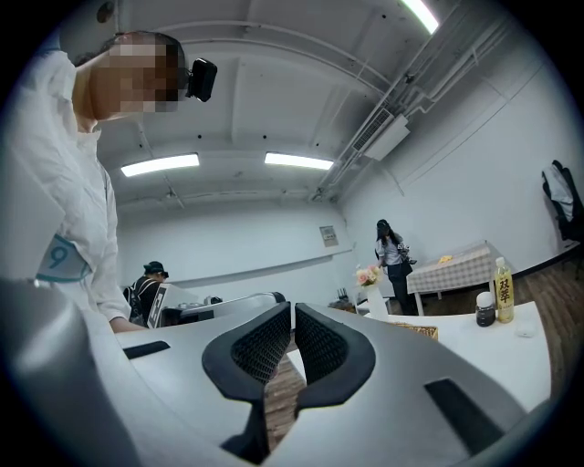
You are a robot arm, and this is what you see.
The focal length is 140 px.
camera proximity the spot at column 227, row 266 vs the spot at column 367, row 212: The spot at column 227, row 266.
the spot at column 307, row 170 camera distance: 2.9 meters.
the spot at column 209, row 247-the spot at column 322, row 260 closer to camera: The spot at column 209, row 247.
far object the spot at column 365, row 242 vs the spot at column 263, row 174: The spot at column 365, row 242.
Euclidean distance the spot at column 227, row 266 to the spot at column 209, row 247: 0.5 meters.
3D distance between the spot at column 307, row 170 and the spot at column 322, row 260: 2.1 meters.
